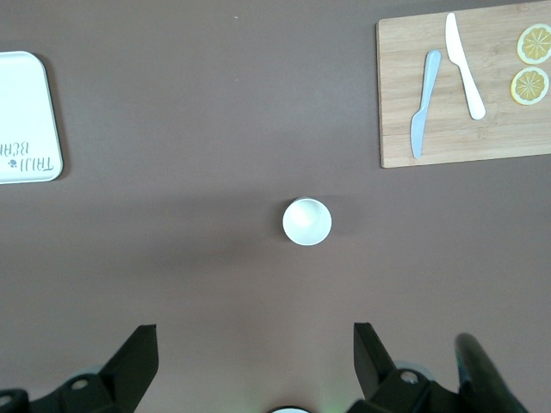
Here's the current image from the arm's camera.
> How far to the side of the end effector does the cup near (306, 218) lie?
right 6.7 centimeters
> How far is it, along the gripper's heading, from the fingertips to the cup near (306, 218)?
43.3 centimeters
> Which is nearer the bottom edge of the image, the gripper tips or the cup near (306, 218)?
the gripper tips
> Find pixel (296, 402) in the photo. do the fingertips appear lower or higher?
higher
